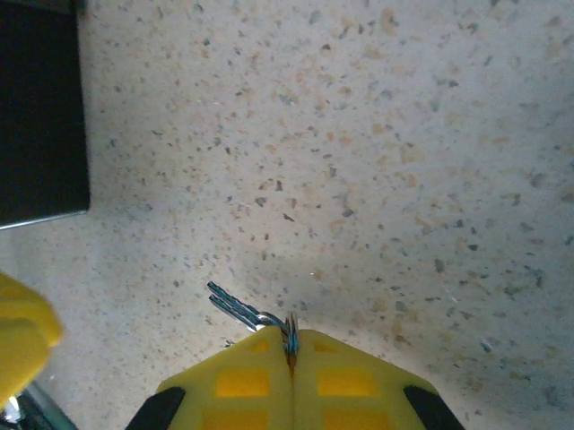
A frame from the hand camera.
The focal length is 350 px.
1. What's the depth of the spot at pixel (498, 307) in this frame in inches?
3
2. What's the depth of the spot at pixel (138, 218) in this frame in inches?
7
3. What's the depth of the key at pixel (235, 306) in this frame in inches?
5
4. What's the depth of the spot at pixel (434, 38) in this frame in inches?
3
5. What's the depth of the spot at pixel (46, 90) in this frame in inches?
6
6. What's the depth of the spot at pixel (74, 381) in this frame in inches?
12
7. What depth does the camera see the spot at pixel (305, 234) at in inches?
4
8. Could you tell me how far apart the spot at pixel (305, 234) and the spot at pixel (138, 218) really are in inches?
4
